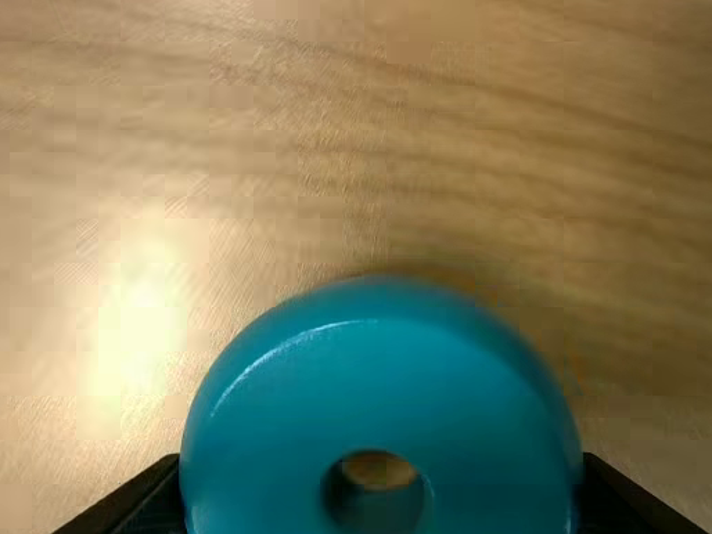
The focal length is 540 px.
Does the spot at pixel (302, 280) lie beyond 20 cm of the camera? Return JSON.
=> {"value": false}
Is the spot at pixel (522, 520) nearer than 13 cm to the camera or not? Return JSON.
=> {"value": true}
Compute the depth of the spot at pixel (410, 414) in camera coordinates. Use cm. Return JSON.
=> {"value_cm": 7.4}
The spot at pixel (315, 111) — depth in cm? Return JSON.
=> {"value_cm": 10.2}
